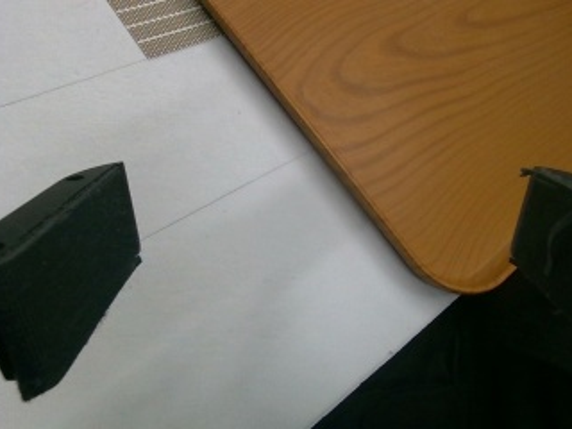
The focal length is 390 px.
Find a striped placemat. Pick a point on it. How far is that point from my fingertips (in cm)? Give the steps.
Where the fingertips would meet: pixel (315, 197), depth ~ 10.8 cm
Striped placemat: pixel (168, 24), depth ~ 22.6 cm
Ahead = object depth - fingertip depth = 22.6 - 10.8 = 11.8 cm
Right of the fingertips ~ -8.1 cm
Down from the fingertips ~ -10.7 cm
Straight-line distance = sqrt(ahead**2 + right**2 + down**2) = sqrt(11.8**2 + (-8.1)**2 + (-10.7)**2) = 17.9 cm
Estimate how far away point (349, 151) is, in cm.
21.4
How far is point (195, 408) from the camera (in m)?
0.150
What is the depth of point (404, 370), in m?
0.176
